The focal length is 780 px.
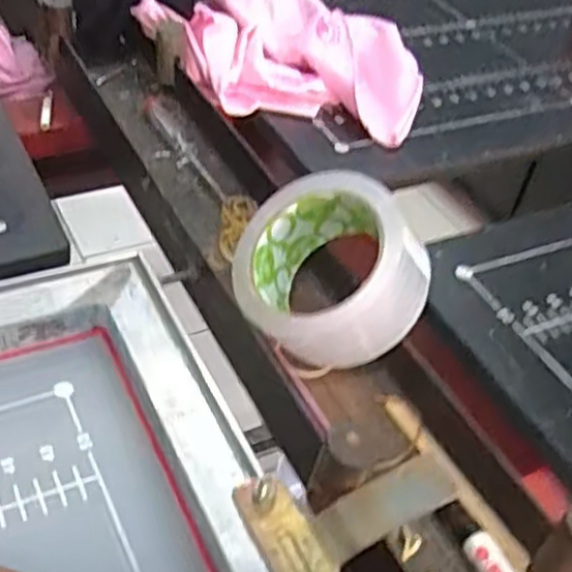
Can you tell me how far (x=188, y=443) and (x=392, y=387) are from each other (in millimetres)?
130

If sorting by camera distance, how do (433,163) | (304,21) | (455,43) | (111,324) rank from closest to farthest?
(111,324) → (433,163) → (304,21) → (455,43)

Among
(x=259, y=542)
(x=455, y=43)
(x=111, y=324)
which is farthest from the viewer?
(x=455, y=43)

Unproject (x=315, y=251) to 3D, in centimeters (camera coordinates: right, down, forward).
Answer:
(1.8, -2.1, 49.2)

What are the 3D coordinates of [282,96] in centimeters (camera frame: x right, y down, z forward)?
(-0.4, -16.3, 67.8)

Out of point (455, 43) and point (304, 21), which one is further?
point (455, 43)

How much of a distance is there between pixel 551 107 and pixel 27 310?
1.725ft

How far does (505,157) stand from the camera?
0.660m

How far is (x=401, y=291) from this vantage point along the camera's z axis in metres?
0.413

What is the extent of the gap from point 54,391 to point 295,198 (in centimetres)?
17.4

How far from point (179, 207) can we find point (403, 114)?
0.710ft

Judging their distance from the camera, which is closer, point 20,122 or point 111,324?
point 111,324

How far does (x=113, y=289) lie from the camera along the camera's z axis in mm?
447

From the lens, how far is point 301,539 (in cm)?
34.2

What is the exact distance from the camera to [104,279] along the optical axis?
0.448 metres

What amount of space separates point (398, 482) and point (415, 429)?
0.283 feet

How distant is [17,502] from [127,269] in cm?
15.0

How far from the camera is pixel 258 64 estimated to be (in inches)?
27.16

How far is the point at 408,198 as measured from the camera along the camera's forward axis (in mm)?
642

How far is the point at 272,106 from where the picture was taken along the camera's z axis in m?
0.671

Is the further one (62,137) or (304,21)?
(304,21)

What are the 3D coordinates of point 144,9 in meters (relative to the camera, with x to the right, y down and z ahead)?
(-0.119, -0.231, 0.650)

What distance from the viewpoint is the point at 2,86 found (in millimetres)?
725
